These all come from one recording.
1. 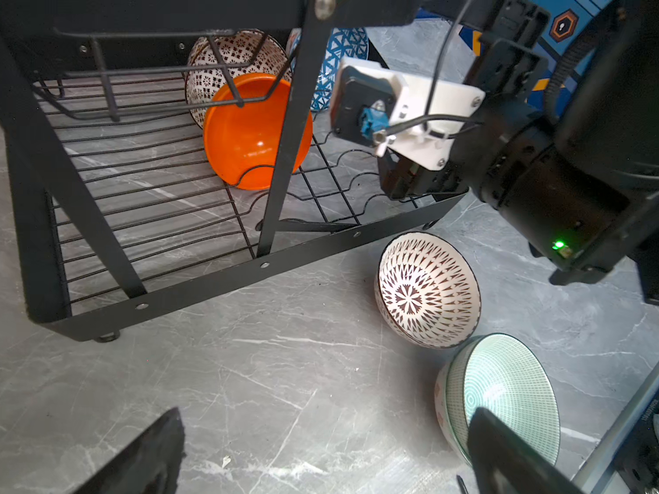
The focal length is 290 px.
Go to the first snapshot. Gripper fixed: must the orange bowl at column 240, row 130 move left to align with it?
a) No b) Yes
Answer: a
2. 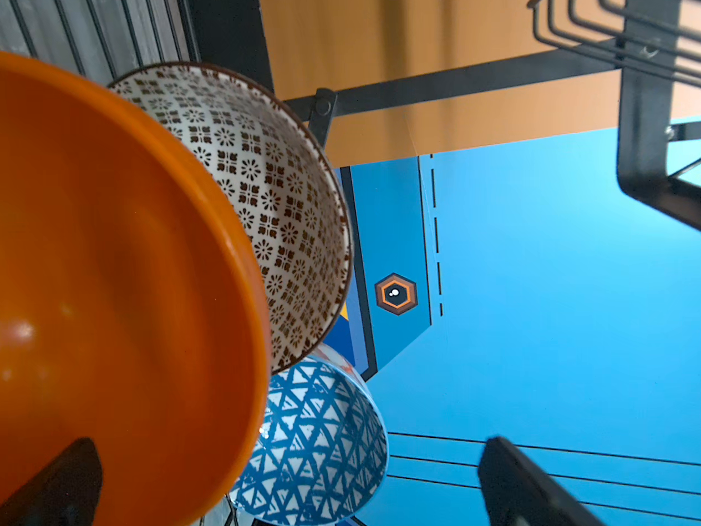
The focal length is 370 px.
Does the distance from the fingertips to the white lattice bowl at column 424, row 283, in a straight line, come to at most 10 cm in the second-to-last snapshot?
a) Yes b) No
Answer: b
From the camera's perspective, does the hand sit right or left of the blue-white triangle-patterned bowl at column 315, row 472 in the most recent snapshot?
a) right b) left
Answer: b
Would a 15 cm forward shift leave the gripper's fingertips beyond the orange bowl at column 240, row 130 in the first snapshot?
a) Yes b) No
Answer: b
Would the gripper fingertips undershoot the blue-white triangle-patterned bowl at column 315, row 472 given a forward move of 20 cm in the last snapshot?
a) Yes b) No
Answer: b
